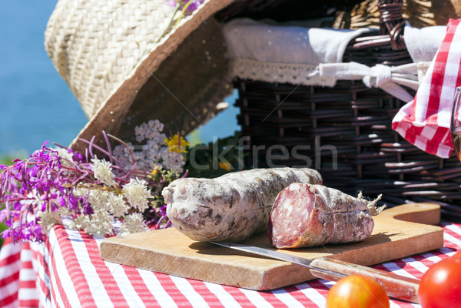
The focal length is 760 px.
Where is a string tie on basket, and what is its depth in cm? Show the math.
Location: (376, 76)
Endpoints: (319, 68), (419, 83)
Size in pixels = √((419 - 319)² + (83 - 68)²) = 101 px
True size ≈ 12.0 cm
Distance from the camera = focal length · true size / size in pixels = 760 · 12.0 / 101 = 90.3 cm
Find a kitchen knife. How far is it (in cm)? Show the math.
Location: (339, 270)
Endpoints: (212, 242), (416, 289)
Size in pixels = √((416 - 212)² + (289 - 242)²) = 209 px
True size ≈ 18.2 cm
Distance from the camera = focal length · true size / size in pixels = 760 · 18.2 / 209 = 66.2 cm
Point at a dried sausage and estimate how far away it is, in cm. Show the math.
Location: (230, 202)
Endpoints: (168, 217), (320, 179)
Size in pixels = √((320 - 168)² + (217 - 179)²) = 157 px
True size ≈ 15.5 cm
Distance from the camera = focal length · true size / size in pixels = 760 · 15.5 / 157 = 75.0 cm
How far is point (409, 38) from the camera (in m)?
0.868
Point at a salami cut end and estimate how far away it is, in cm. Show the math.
Location: (317, 217)
Endpoints: (270, 217), (371, 216)
Size in pixels = √((371 - 270)² + (217 - 216)²) = 101 px
True size ≈ 9.9 cm
Distance from the camera = focal length · true size / size in pixels = 760 · 9.9 / 101 = 74.5 cm
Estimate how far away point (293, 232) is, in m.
0.737
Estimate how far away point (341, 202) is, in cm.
74.6
